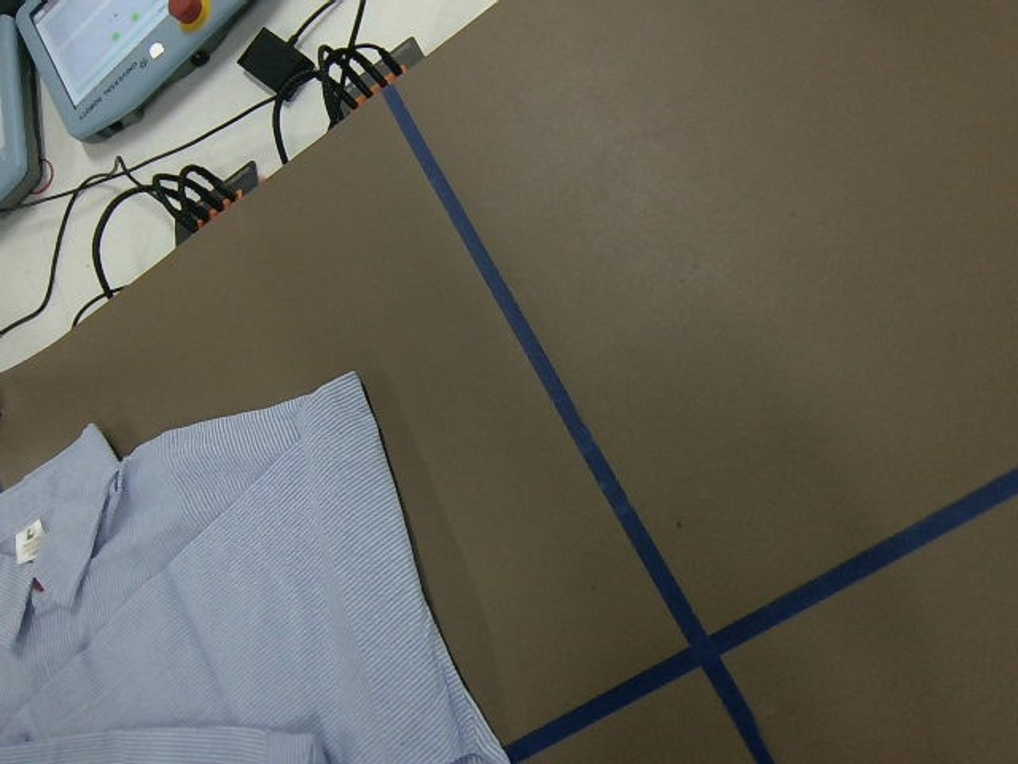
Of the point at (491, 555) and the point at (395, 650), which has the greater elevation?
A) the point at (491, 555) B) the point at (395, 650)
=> B)
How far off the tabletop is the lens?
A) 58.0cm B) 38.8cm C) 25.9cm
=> B)
